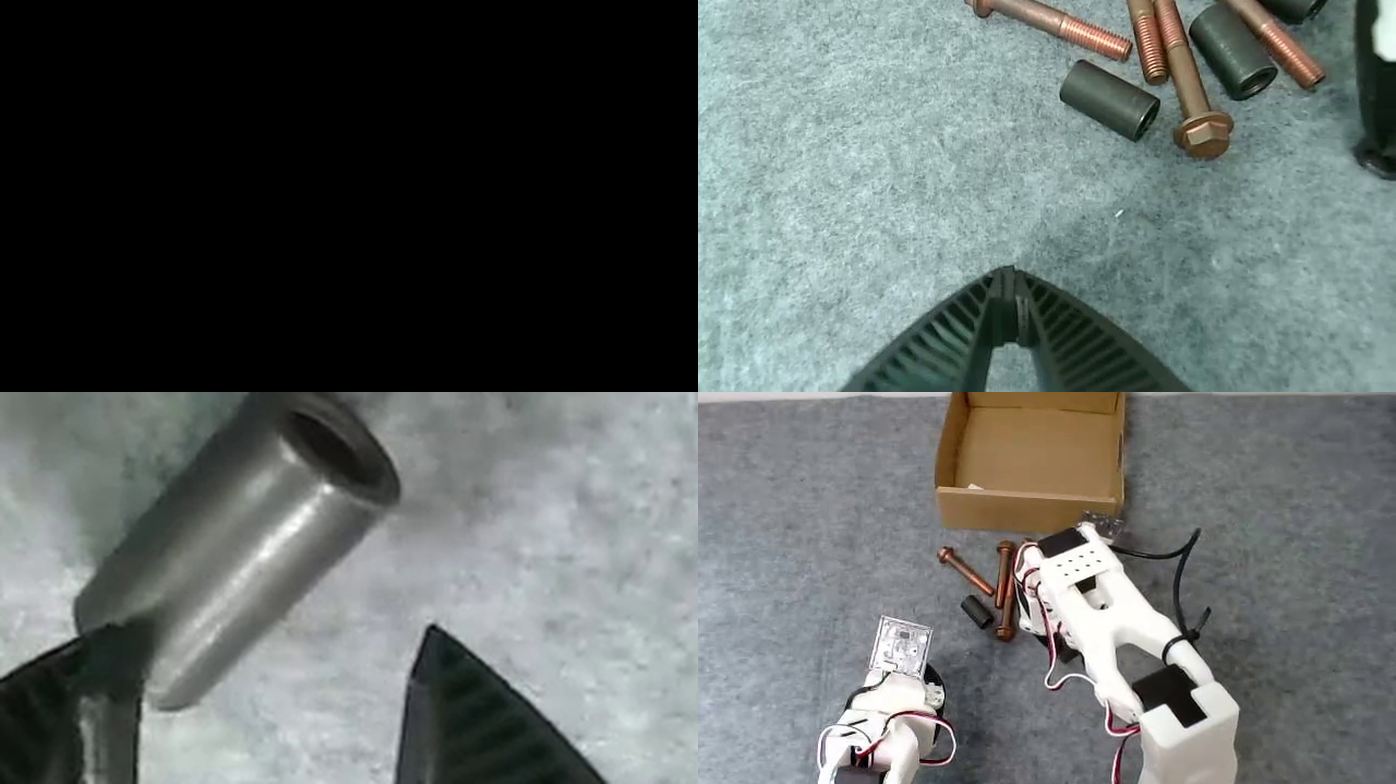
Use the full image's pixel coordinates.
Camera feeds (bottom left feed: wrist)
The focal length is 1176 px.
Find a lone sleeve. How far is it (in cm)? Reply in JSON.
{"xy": [249, 534], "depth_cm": 11.2}
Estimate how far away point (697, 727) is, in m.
0.150
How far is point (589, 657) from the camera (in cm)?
14.4
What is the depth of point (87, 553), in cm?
13.1
